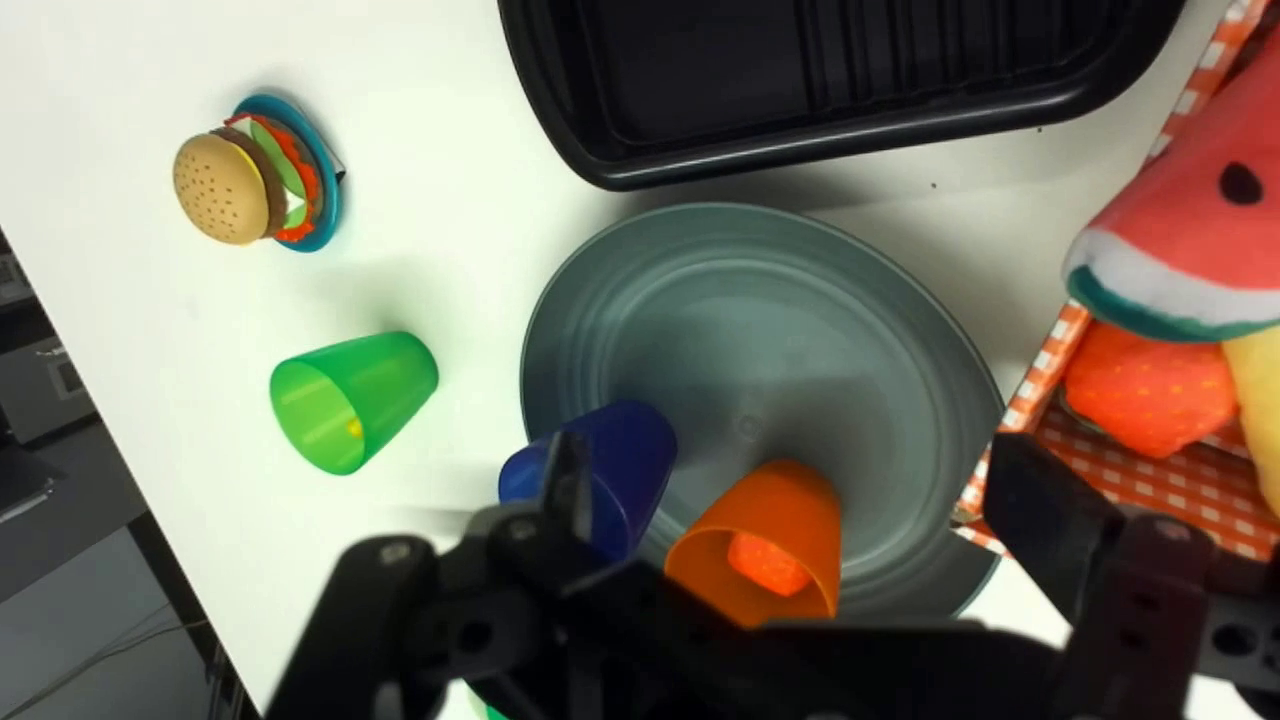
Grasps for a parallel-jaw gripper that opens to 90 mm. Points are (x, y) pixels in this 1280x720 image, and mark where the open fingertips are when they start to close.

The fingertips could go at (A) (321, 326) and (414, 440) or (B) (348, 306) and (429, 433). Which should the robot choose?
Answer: A

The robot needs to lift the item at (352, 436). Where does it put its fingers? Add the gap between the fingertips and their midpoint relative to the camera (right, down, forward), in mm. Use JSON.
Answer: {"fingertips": [[314, 336], [392, 458]], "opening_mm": 90, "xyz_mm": [-182, 23, 463]}

